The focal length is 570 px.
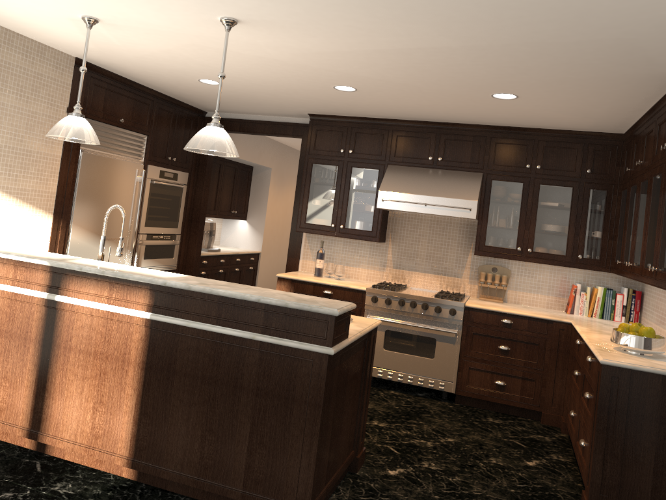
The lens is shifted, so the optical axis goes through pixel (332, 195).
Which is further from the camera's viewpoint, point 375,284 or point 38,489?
point 375,284

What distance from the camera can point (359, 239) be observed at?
5824mm

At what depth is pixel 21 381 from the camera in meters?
3.26

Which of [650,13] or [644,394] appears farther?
[644,394]

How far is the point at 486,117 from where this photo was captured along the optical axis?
17.0 feet

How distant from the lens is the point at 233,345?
288 cm

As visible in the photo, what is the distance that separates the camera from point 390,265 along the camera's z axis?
6.01 m

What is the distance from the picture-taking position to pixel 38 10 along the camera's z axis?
3610 mm

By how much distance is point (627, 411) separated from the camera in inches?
128

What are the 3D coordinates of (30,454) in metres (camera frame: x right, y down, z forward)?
(-1.70, 1.45, 3.23)

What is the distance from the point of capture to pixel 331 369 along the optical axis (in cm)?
284

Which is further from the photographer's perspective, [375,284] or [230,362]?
[375,284]

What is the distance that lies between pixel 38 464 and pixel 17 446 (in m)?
0.28

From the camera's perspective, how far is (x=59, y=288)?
3218 millimetres

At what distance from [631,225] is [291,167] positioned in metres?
5.77

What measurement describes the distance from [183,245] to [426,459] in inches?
151

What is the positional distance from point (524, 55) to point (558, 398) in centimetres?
308

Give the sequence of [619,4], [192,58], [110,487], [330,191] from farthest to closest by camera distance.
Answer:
[330,191] > [192,58] > [110,487] > [619,4]

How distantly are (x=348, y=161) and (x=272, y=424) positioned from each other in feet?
11.4

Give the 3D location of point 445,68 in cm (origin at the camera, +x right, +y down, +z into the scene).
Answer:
(74, -84, 378)

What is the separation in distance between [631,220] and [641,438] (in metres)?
1.86

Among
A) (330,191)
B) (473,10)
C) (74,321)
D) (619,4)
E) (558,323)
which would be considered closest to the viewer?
(619,4)

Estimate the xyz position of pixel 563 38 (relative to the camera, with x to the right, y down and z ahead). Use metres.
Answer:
(1.20, -0.82, 2.99)
